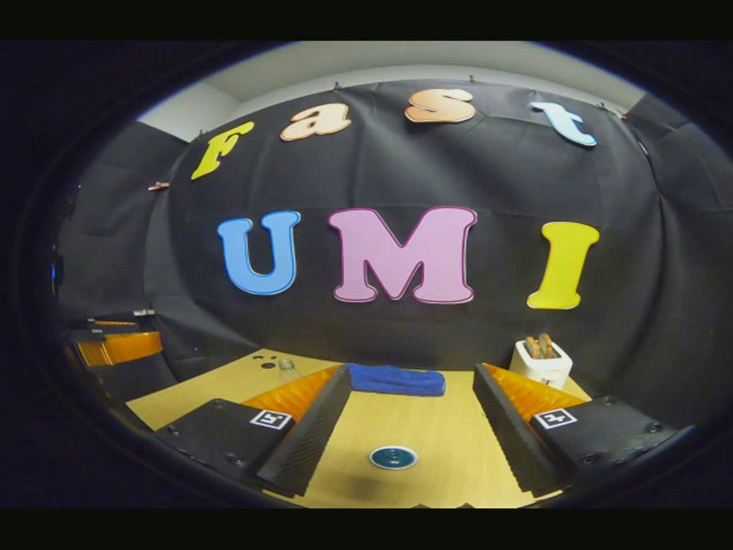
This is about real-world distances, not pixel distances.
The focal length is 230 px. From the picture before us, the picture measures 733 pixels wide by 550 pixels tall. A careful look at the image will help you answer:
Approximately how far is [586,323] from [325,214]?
874 millimetres

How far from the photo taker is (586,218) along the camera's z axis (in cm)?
38.6

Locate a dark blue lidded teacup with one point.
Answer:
(394, 457)

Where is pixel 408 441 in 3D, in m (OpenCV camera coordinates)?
(0.069, 0.416, 0.372)

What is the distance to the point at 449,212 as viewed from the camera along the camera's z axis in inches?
20.02

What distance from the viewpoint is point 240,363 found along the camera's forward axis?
2.507ft

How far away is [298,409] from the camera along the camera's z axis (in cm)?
8.5

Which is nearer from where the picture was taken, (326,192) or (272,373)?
(326,192)

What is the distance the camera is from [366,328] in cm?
64.6

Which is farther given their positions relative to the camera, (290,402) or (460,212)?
(460,212)

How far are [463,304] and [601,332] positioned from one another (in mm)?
548

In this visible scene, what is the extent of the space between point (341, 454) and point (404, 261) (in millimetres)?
540

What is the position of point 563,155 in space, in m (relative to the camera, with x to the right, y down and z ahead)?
(0.516, -0.419, 0.358)

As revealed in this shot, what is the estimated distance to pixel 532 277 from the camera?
0.48m

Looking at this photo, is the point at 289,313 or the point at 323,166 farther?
the point at 289,313

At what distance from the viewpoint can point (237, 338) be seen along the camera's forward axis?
0.81m

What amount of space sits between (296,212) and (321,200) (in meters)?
0.09

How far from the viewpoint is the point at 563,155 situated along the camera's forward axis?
14.12 inches
